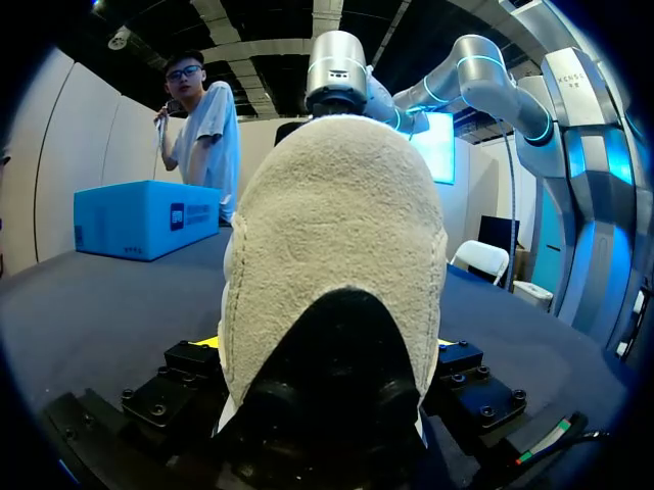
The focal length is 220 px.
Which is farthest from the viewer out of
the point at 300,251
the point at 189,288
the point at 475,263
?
the point at 475,263

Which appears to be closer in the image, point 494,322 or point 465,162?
point 494,322

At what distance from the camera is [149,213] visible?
0.272m

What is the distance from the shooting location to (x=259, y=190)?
6.2 cm

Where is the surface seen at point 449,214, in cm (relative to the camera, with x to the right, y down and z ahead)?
(135.9, -38.3, 207.5)

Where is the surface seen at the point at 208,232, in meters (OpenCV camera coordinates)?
(-0.334, -0.050, 0.557)

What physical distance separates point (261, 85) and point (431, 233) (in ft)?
15.146

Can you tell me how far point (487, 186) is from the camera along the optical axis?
2141 mm

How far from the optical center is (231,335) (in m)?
0.055

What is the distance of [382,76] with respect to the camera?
2.807 meters

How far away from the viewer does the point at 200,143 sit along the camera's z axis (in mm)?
723

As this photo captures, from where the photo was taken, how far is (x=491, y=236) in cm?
195.9

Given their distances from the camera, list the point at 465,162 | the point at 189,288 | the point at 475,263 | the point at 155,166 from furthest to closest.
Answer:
the point at 465,162
the point at 155,166
the point at 475,263
the point at 189,288

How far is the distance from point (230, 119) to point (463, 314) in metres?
1.064

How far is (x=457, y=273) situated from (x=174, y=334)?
1.582 feet

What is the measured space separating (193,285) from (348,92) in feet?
1.086

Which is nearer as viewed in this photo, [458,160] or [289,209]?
[289,209]

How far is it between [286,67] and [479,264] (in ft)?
13.451

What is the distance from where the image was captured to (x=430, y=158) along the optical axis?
153.4cm

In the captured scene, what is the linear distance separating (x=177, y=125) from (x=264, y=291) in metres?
2.872

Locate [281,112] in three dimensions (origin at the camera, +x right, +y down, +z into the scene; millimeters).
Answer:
(-1005, -3155, 4185)

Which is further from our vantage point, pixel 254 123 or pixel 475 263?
pixel 254 123

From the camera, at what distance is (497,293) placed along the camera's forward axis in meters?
0.281
